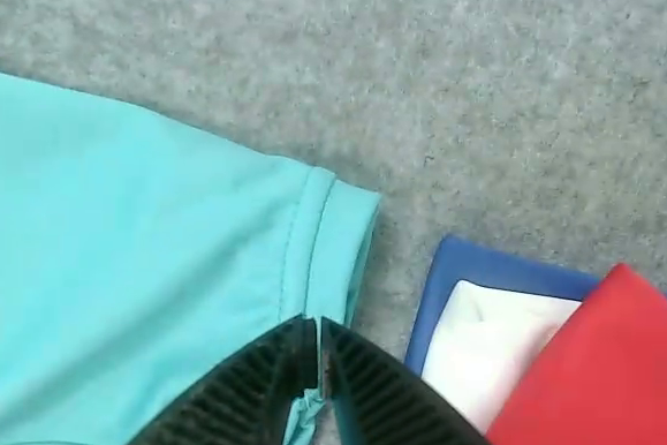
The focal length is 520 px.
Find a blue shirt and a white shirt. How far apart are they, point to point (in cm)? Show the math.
Blue shirt: pixel (441, 281), depth: about 17.9 cm
White shirt: pixel (482, 339), depth: about 16.3 cm
Offset in the image plane: about 2.0 cm
Depth offset = 17.9 - 16.3 = 1.6 cm
Straight-line distance = sqrt(offset in the image plane^2 + depth offset^2) = sqrt(2.0^2 + 1.6^2) = 2.6 cm
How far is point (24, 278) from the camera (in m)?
0.17
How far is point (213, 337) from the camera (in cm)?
17.0
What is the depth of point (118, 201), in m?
0.17
